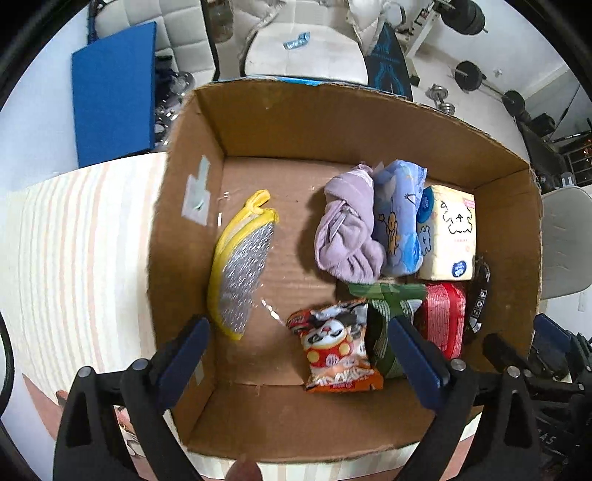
What width must the gripper clear to close on the lilac cloth (inches)? Digits only.
Answer:
1.9
The lilac cloth: how long (inches)? Digits only.
Answer:
3.6
what is distance of the cardboard box to the camera
Measure in inches. Digits only.
Answer:
7.6
What depth would a depth sensor at the camera report for the green packet @ (x=389, y=299) (inches)? Digits only.
Answer:
7.1
